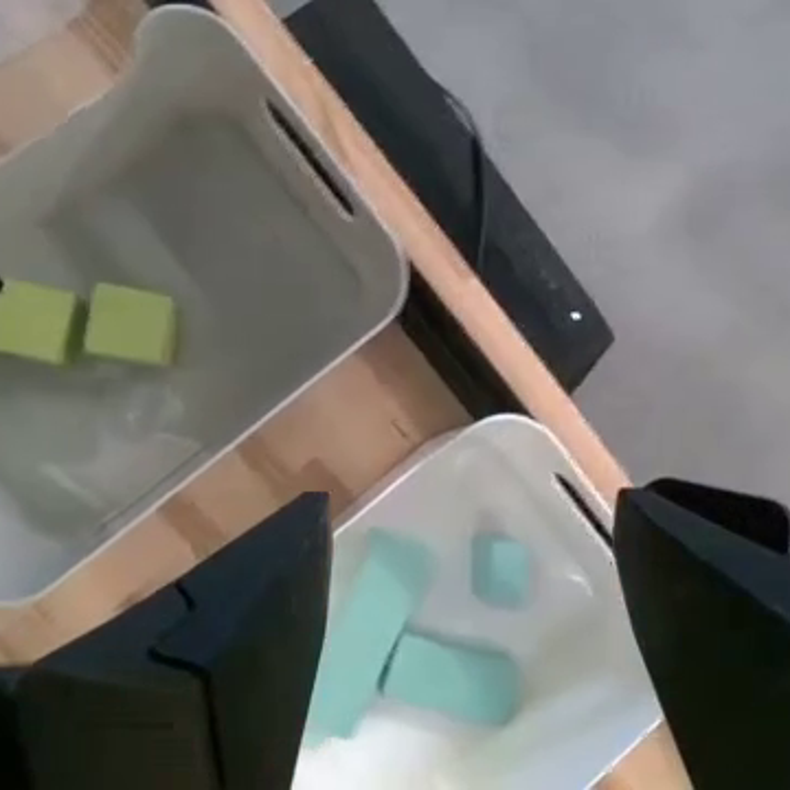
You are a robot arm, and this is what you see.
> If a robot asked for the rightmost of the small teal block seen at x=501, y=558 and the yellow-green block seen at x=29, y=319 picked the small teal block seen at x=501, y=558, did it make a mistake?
no
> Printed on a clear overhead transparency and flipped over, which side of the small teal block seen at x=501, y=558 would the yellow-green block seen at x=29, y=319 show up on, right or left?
right
